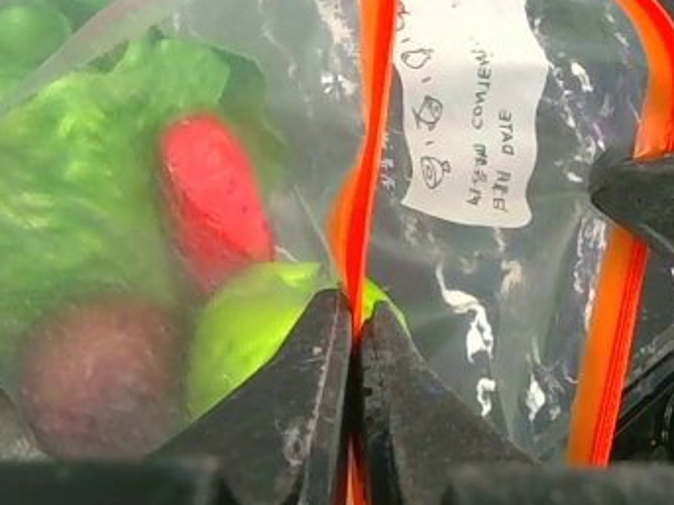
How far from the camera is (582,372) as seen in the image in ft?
0.690

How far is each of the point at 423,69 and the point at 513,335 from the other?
67 millimetres

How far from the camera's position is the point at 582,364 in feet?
0.691

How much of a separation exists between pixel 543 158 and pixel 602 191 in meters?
0.016

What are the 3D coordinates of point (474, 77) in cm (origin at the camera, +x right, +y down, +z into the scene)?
(3.1, -3.9, 18.8)

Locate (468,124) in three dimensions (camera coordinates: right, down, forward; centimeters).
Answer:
(3.0, -2.9, 19.1)

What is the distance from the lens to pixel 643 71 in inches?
7.46

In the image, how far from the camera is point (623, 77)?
19.0 centimetres

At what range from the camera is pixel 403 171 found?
19.0cm

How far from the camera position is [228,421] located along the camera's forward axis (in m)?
0.090

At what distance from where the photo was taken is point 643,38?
0.620ft

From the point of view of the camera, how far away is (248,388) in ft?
0.327

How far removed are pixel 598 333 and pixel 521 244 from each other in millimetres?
31

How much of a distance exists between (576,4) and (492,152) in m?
0.038

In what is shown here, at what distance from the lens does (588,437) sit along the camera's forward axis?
0.679 feet

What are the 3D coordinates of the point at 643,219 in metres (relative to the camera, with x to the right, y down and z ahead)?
(0.071, -0.008, 0.193)
